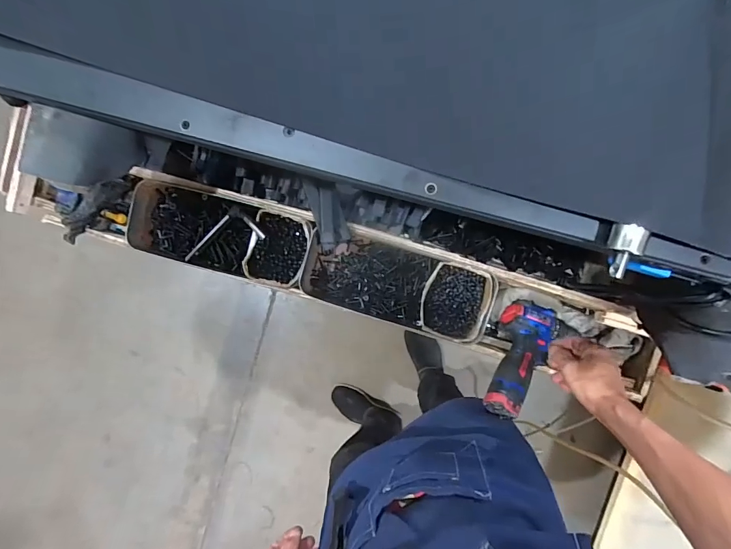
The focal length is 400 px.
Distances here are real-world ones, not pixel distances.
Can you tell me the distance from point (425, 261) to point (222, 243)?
1.166 ft

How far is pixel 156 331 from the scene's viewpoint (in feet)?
4.594

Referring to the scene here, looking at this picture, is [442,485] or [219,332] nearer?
[442,485]

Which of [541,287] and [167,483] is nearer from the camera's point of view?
[541,287]

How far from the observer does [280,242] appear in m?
0.694

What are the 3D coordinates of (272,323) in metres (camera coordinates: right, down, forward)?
(-0.312, 0.166, 1.347)

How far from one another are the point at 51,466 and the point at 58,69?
5.138 feet

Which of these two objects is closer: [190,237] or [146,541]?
[190,237]

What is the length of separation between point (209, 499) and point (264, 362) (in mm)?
508

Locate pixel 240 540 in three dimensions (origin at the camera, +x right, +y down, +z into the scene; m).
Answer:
(-0.424, 0.899, 1.353)

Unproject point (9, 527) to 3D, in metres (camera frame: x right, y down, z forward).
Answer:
(-1.253, 0.889, 1.409)

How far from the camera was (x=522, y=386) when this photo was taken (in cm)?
62.4

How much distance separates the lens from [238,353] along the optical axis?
137.8 centimetres

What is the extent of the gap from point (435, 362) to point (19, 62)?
110.8cm

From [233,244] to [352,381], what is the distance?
74.9 cm

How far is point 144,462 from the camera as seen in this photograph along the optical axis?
1431 mm

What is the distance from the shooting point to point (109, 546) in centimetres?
139.6

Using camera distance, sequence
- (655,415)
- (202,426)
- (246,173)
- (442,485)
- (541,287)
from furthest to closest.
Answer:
1. (202,426)
2. (655,415)
3. (246,173)
4. (541,287)
5. (442,485)

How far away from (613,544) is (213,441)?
1.251m

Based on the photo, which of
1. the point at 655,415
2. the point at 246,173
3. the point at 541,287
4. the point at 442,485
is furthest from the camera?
the point at 655,415

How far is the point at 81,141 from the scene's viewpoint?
0.487m

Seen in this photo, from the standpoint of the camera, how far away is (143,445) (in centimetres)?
144.7

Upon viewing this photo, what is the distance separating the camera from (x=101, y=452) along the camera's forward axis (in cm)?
146.4
